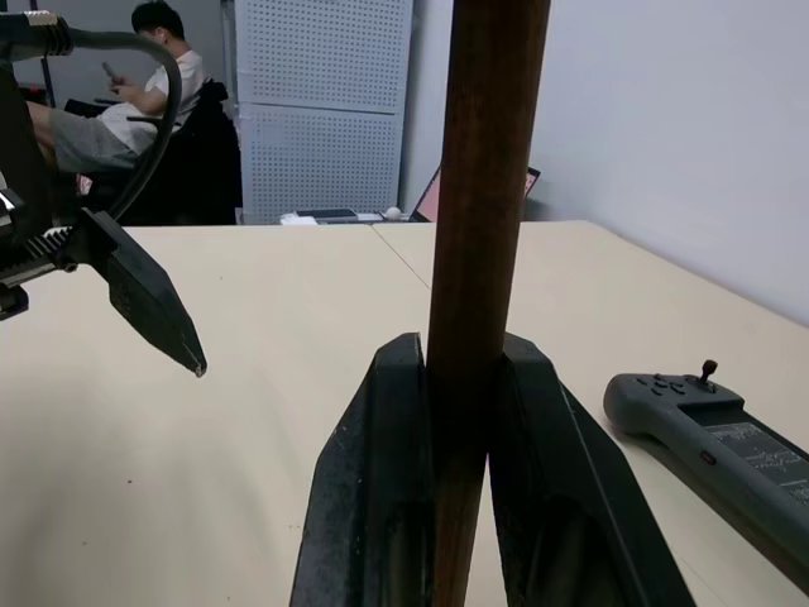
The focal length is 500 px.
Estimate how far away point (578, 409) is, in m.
0.071
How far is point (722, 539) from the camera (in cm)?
24.7
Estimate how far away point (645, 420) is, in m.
0.298
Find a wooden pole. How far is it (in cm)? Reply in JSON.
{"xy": [498, 34], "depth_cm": 6.3}
